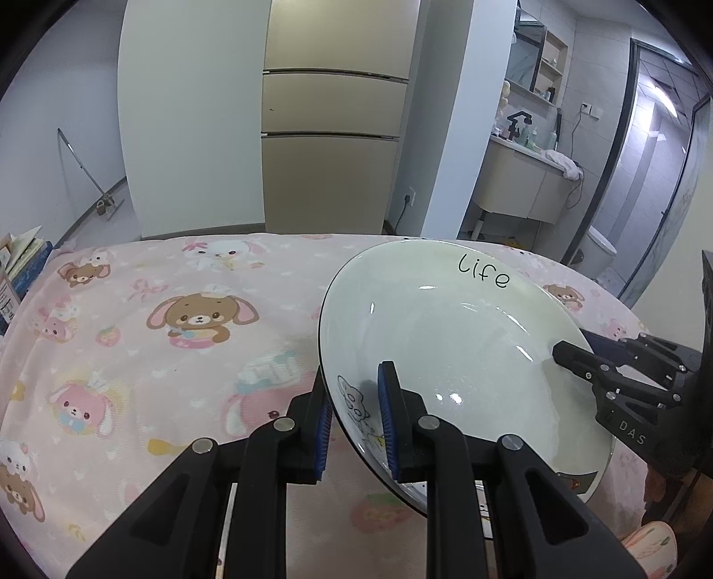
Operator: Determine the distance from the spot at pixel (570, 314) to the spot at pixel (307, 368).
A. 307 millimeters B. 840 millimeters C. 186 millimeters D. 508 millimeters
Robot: A.
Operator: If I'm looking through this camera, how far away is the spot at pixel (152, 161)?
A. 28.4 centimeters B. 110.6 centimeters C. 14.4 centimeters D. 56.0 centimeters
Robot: B.
